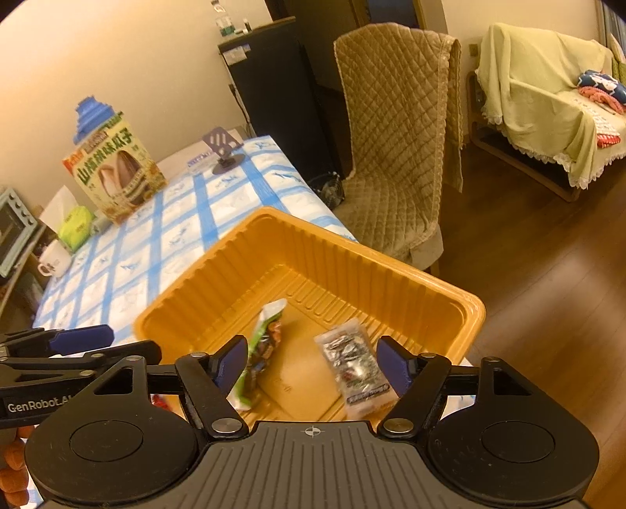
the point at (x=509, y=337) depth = 878 mm
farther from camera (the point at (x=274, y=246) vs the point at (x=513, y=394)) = The point at (x=274, y=246)
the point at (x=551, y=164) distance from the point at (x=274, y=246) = 1855 mm
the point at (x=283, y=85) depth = 916 mm
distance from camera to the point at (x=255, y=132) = 1011 mm
